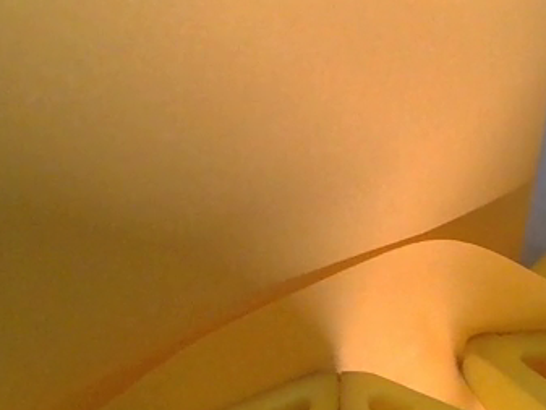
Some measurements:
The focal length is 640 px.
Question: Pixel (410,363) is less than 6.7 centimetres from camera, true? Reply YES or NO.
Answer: NO.

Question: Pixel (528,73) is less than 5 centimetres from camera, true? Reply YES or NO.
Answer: NO.

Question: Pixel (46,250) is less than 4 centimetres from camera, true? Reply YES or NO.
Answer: NO.

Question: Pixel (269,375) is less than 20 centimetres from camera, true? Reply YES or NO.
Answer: YES.

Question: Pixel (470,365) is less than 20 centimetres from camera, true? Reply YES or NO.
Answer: YES.

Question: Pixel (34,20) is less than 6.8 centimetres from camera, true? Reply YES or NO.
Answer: YES.

